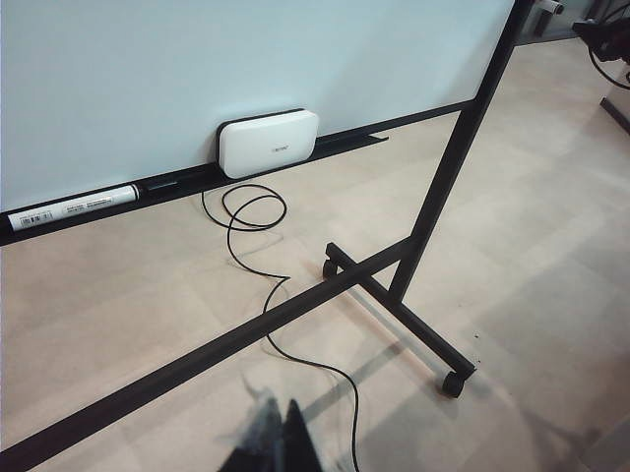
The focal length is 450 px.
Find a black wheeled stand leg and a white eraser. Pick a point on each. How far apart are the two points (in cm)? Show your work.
Black wheeled stand leg: at (394, 306), depth ≈ 119.4 cm
White eraser: at (268, 143), depth ≈ 49.7 cm
Difference across the image ≈ 38.3 cm
Depth difference = 119.4 − 49.7 = 69.7 cm
Total distance = √(difference across the image² + depth difference²) = √(38.3² + 69.7²) = 79.5 cm
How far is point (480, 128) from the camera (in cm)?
248.1
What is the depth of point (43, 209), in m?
0.392
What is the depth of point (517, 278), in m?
1.519
